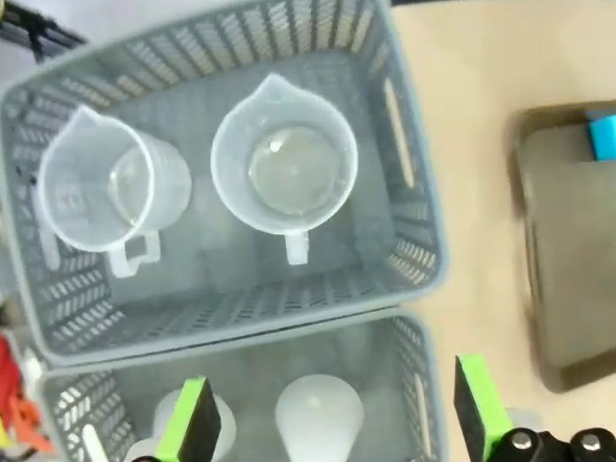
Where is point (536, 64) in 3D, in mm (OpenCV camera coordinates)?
(234, -173, 384)

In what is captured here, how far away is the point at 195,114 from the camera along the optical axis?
38.7 centimetres

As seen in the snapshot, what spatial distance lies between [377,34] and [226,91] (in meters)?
0.158

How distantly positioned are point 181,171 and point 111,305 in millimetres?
153

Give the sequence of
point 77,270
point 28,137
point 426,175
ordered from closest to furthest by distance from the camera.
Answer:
point 426,175 → point 28,137 → point 77,270

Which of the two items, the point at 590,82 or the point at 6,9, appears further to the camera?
the point at 6,9

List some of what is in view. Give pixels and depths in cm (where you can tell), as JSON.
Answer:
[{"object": "measuring beakers", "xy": [109, 183]}, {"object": "conical flasks", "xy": [320, 423], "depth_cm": 33.9}]

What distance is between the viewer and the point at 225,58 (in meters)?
0.353

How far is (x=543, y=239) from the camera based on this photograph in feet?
1.292

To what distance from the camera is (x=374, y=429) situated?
408 mm

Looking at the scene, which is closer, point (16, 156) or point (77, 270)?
point (16, 156)

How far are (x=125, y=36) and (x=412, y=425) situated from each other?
1.358 ft

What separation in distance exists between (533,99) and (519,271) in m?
0.175

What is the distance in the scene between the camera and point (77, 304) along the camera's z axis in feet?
1.107

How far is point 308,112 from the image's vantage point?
1.065ft

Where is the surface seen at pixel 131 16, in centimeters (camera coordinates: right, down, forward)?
(-57.8, -72.5, 125.4)

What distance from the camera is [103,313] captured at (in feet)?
1.223

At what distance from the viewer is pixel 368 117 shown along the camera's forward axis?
385mm
